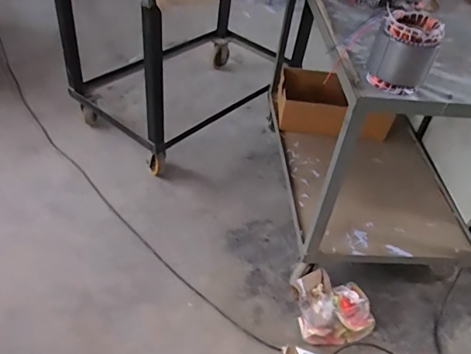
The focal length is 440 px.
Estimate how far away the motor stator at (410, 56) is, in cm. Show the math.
Endpoints: (420, 10), (388, 91)
Physical size ≈ 22.7 cm
Size in the image = √((420 − 388)² + (91 − 10)²) = 87 px
Depth = focal length × physical size / size in the image = 440 × 22.7 / 87 = 114.8 cm
